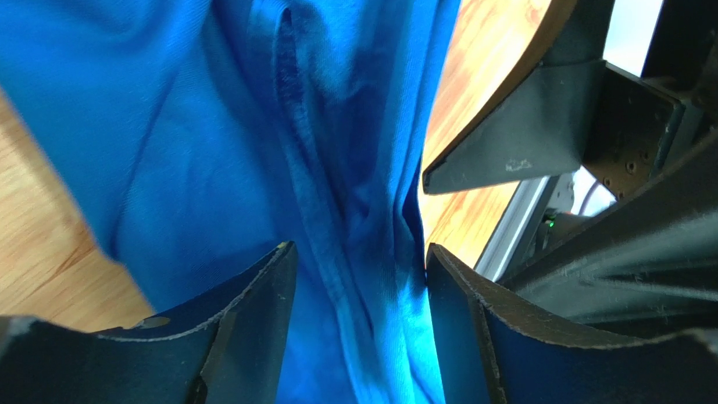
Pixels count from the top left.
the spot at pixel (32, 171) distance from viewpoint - 3.9 in.
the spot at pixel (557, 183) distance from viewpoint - 15.5 in.
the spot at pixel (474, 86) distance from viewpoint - 10.4 in.
